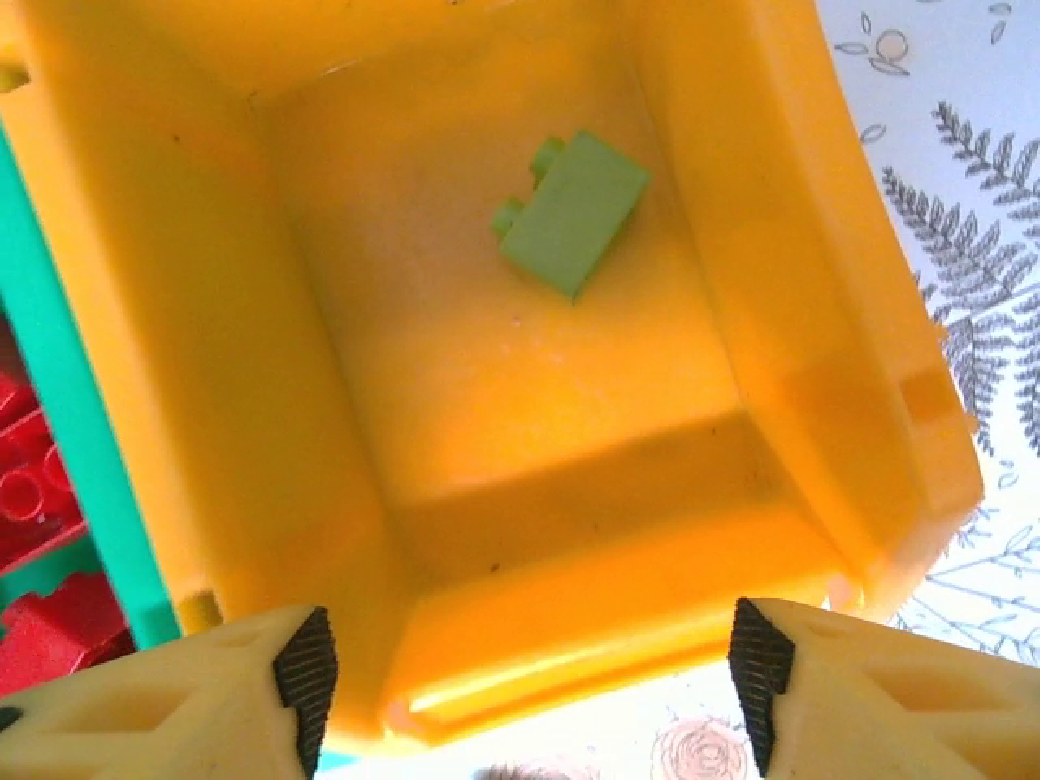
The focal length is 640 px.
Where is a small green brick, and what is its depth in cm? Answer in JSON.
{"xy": [590, 186], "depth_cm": 14.1}
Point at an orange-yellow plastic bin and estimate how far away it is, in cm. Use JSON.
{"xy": [528, 488], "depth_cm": 17.0}
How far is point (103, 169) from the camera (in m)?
0.101
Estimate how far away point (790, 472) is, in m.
0.150
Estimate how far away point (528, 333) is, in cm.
16.8
